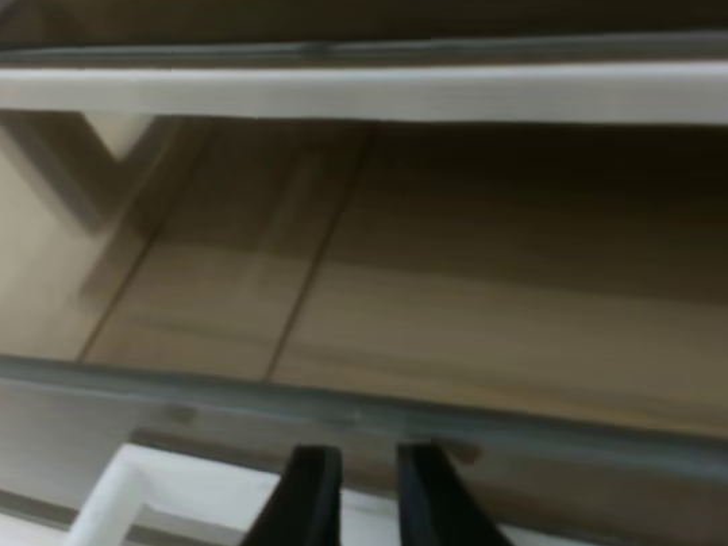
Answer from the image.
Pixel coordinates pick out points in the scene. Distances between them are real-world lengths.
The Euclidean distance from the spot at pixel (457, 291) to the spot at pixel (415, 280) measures 0.5 inches.
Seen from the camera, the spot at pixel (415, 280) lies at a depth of 9.5 inches.
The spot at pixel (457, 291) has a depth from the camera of 9.2 inches.
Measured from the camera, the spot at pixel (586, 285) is 8.8 inches away.
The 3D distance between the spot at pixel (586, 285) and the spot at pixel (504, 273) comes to 0.9 inches.
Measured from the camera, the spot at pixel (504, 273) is 9.2 inches away.
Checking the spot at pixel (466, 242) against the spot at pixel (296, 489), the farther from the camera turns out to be the spot at pixel (466, 242).
